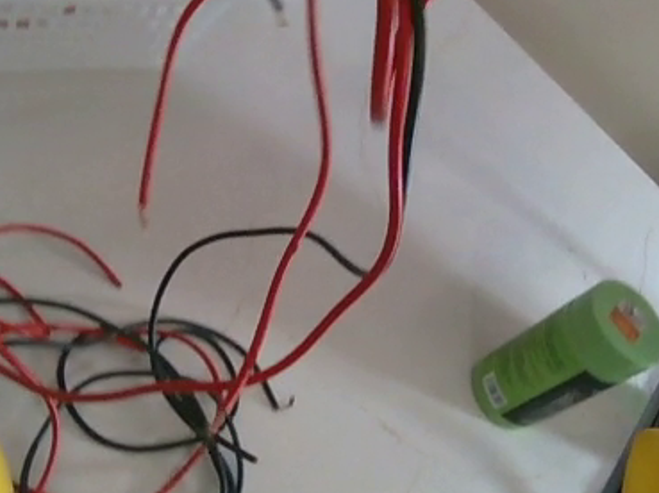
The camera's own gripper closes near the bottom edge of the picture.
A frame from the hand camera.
The separation between the fingertips and the green can at (x=568, y=352) measures 31.2 cm.
